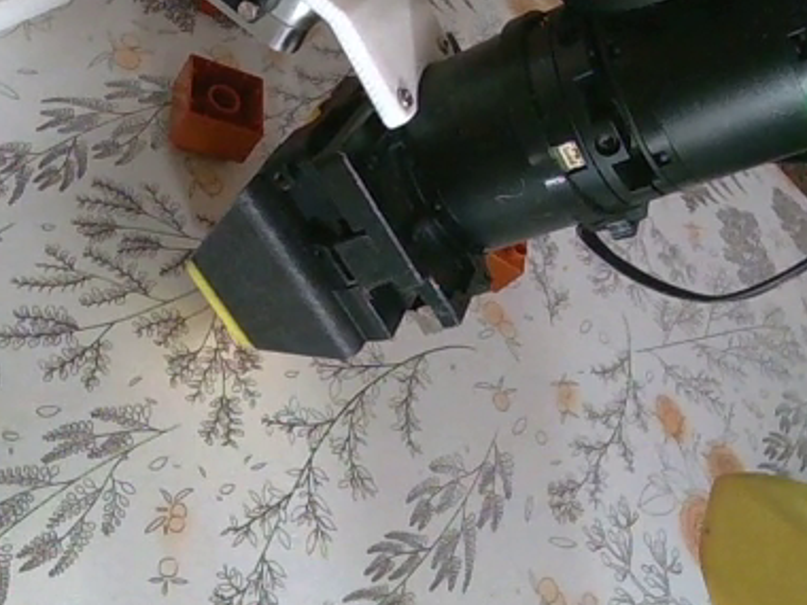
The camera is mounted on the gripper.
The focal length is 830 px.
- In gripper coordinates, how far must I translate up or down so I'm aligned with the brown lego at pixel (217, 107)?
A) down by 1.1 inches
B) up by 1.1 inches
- A
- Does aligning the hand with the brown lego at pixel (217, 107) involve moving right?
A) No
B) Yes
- A
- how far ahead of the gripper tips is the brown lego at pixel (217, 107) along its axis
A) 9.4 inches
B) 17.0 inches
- A
